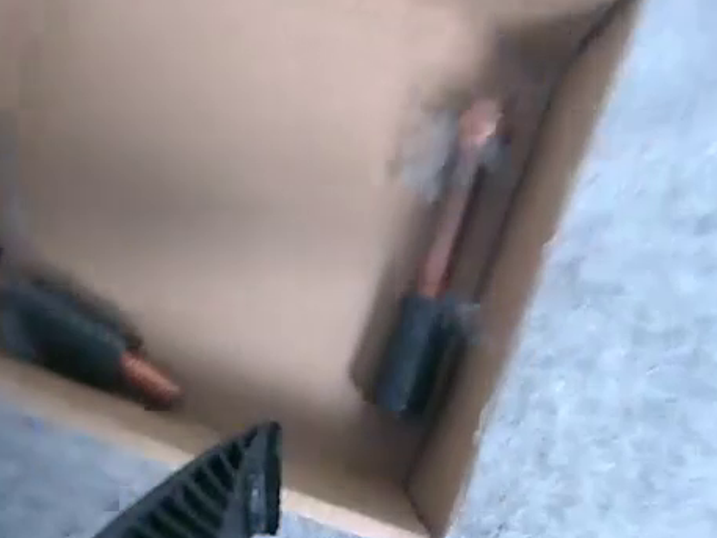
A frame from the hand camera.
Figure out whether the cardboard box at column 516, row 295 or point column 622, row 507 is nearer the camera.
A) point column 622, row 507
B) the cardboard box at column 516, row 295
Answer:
B
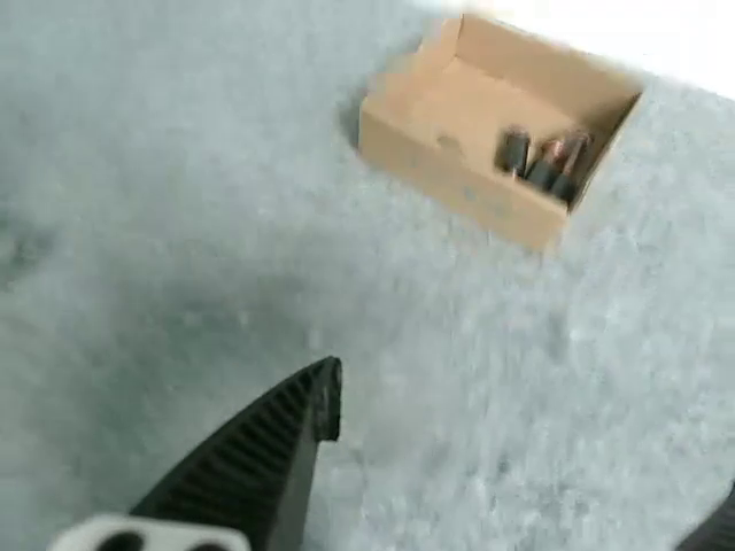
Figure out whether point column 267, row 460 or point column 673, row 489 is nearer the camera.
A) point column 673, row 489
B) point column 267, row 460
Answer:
B
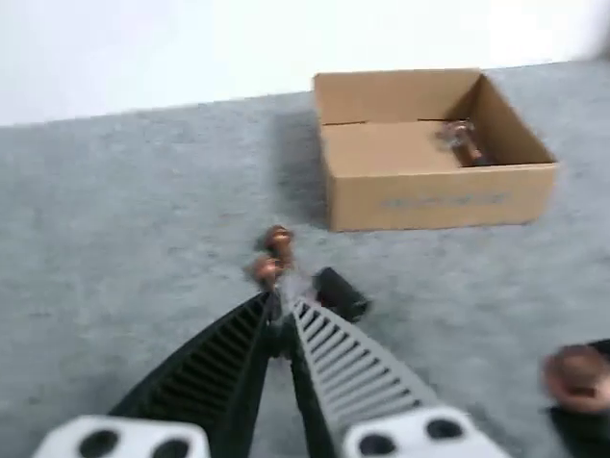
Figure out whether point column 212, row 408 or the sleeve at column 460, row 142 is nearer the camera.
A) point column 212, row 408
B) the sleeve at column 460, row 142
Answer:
A
